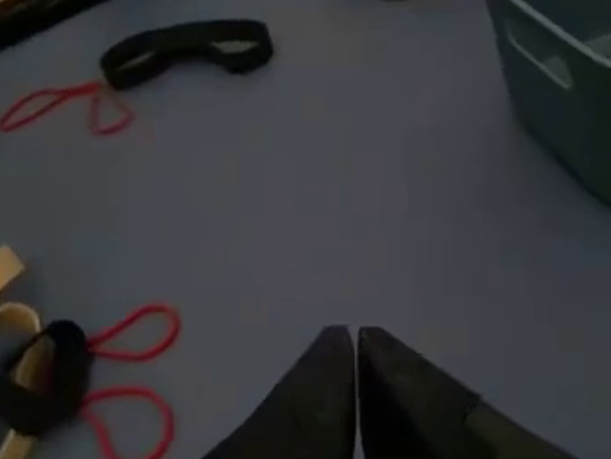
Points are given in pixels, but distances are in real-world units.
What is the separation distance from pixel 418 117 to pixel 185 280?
0.503 ft

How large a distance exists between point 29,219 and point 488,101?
28.2 cm

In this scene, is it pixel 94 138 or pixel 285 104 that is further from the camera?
pixel 94 138

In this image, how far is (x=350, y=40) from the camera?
1.297 ft

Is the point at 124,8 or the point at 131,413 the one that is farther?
the point at 124,8

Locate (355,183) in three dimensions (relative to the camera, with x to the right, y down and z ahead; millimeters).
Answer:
(26, -23, 302)

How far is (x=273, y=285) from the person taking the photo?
27.2 cm

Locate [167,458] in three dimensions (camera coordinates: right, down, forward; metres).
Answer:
(-0.055, 0.091, 0.228)

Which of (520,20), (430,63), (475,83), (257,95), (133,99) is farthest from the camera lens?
(133,99)

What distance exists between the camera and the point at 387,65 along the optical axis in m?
0.364

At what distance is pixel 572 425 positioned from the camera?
7.62 inches

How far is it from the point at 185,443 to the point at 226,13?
0.357 metres

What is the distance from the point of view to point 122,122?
0.409 meters

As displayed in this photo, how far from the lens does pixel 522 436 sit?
0.064 m

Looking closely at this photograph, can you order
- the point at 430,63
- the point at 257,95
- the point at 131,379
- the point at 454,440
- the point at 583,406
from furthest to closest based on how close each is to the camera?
the point at 257,95 > the point at 430,63 > the point at 131,379 > the point at 583,406 > the point at 454,440

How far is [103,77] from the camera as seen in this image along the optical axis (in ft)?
1.515

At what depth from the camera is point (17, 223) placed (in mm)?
365

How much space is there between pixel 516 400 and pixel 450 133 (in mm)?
151

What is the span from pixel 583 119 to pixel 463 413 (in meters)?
0.189

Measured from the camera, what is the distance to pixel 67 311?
11.79 inches

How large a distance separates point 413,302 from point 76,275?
185 millimetres

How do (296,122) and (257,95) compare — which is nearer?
(296,122)

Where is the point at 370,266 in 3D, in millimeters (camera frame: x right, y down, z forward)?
(29, 17, 263)
